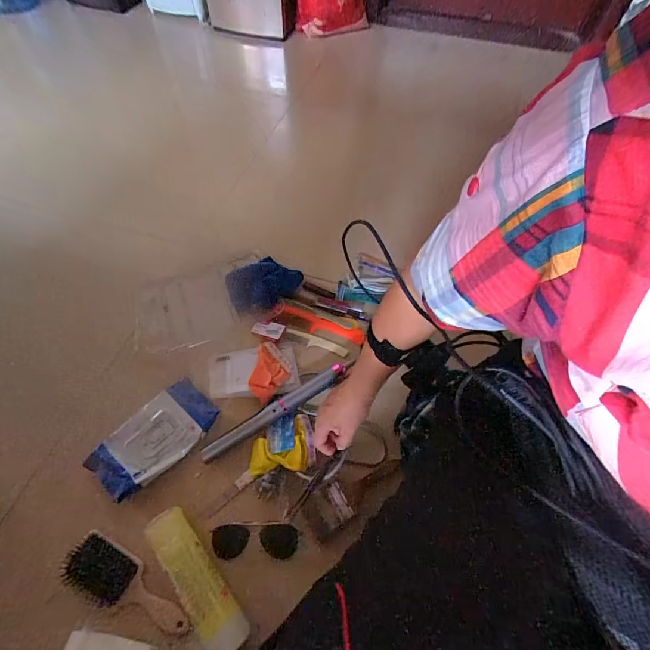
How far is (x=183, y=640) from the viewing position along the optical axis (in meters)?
0.507

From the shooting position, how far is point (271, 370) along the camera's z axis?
0.716 metres

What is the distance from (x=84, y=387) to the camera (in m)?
0.691

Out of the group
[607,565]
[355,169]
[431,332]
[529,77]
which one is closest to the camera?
[607,565]

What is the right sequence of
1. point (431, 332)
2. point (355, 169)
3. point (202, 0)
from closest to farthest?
1. point (431, 332)
2. point (355, 169)
3. point (202, 0)

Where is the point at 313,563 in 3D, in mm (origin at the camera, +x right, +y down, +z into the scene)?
(-17, 373, 565)

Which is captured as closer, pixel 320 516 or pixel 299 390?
pixel 320 516

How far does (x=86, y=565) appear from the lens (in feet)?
1.793

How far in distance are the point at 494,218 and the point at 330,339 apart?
22.94 inches

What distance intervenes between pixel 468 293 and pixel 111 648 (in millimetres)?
645

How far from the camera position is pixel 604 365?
0.593ft

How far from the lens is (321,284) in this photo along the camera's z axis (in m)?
0.872

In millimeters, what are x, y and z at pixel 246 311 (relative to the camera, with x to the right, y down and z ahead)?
(-173, -30, 796)

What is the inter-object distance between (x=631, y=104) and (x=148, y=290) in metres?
0.883

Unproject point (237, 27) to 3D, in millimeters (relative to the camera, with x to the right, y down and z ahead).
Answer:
(-377, -1276, 1546)

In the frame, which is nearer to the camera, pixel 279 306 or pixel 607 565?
pixel 607 565

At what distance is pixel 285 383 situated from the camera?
0.700 m

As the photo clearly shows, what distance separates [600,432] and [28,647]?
2.494 feet

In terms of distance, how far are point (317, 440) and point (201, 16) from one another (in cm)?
193.7

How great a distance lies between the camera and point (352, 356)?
0.764 metres

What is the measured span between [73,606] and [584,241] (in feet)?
2.581

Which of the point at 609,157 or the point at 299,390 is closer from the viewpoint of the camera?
the point at 609,157

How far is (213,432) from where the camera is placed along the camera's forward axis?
26.17 inches
